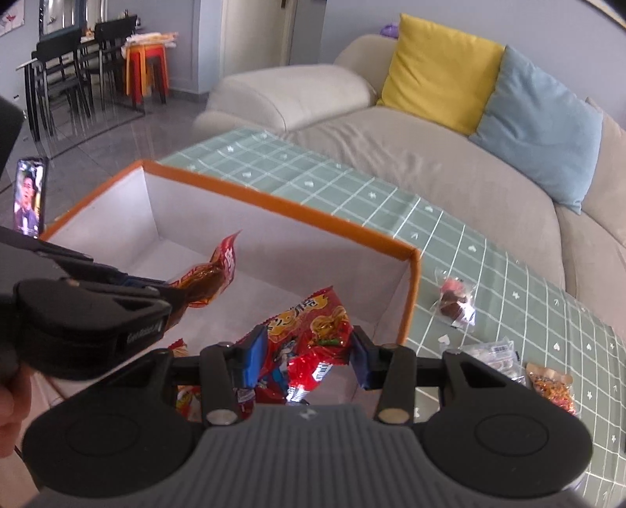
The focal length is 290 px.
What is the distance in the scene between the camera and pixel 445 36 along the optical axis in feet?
2.265

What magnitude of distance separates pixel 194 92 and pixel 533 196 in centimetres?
225.8

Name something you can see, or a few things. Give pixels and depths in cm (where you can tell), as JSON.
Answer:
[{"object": "lit screen", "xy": [29, 197]}, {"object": "box", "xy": [274, 218], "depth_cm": 25.2}, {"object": "red crisp bag", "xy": [313, 332], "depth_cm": 13.8}]

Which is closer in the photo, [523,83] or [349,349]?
[349,349]

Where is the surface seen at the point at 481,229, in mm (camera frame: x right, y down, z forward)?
(316, -61, 471)

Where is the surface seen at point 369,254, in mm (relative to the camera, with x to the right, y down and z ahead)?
(49, -7, 238)

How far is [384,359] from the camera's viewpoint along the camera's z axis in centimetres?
9.5

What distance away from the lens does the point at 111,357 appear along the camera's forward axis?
8.4 centimetres

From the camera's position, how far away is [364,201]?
1.509 feet

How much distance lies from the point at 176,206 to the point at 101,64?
2762 mm

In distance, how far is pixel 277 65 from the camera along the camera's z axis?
2.359m

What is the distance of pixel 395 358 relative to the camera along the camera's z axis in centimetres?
8.7

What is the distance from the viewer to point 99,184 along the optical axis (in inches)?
46.01

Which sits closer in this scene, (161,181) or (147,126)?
(161,181)

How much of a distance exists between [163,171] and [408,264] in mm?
250

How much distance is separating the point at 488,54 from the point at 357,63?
0.540 metres

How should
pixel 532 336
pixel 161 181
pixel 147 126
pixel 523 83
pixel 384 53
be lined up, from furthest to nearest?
1. pixel 147 126
2. pixel 384 53
3. pixel 523 83
4. pixel 532 336
5. pixel 161 181

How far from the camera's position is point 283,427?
0.168ft
